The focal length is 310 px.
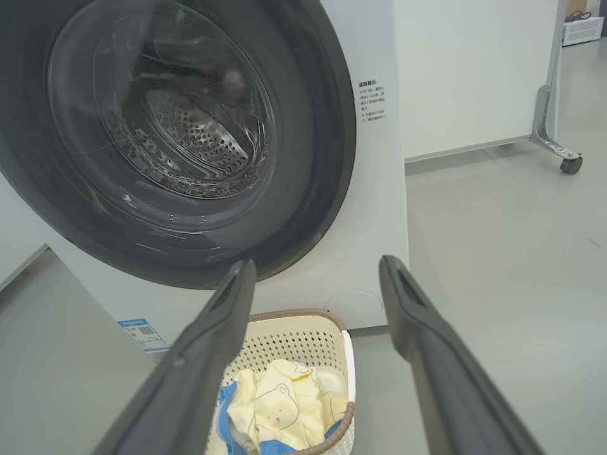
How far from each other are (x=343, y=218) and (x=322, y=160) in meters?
0.12

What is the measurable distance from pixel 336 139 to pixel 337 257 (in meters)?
0.21

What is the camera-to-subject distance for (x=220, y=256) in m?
0.48

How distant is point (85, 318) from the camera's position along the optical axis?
896 mm

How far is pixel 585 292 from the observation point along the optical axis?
580 mm

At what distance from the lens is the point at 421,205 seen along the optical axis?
37.93 inches

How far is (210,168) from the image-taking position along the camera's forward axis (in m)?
0.48

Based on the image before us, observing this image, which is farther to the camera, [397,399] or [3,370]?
[3,370]

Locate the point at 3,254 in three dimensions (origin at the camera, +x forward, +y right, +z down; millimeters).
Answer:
(1064, -997, 91)

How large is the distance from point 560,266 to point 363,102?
0.60m

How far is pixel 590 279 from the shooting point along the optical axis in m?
0.60

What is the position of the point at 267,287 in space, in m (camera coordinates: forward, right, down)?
(0.555, -0.062, 0.106)

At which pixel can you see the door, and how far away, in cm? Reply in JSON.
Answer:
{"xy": [4, 133], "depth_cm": 39.7}

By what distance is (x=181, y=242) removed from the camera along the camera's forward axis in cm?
49.0

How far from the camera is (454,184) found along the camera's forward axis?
101.2 cm

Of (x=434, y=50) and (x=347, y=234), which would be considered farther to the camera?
(x=434, y=50)

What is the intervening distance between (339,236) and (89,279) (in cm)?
44.9
